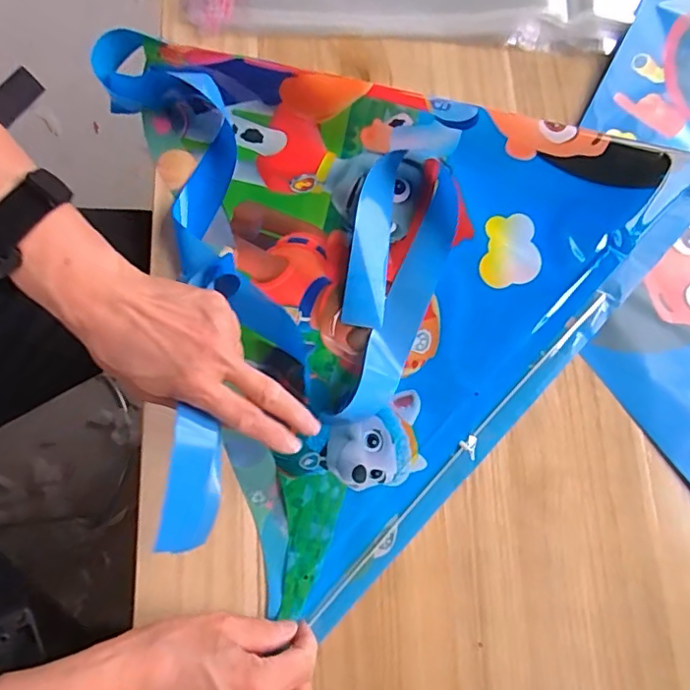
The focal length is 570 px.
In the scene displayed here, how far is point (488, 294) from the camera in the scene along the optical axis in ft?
1.543

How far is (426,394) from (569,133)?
0.262 m

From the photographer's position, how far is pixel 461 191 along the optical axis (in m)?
0.486

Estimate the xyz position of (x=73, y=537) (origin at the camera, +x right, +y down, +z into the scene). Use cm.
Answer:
(-41.7, 29.3, 87.7)

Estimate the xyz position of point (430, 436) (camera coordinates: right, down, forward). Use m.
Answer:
(0.065, 0.069, 0.439)

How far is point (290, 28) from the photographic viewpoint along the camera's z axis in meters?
0.523

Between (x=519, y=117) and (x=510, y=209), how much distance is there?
8.3 centimetres

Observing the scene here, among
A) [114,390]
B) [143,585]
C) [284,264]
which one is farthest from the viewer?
[114,390]

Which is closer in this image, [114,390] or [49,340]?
[49,340]

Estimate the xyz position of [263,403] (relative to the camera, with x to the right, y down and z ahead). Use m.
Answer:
(-0.053, 0.038, 0.373)

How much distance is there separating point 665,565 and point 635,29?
468mm

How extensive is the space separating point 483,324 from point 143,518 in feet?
0.975

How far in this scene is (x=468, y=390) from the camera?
44.9cm

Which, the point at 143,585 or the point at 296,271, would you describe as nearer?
the point at 143,585

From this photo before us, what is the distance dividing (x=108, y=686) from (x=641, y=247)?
48.8 centimetres

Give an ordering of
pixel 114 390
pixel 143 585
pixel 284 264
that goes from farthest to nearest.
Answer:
pixel 114 390 → pixel 284 264 → pixel 143 585

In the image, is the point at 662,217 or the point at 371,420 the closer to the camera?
the point at 371,420

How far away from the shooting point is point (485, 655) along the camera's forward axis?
411mm

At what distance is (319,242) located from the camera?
1.552ft

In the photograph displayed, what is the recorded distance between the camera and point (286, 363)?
0.451 meters

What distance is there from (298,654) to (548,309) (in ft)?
1.032

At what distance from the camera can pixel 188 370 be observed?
0.341 meters

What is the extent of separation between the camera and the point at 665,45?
52.4cm
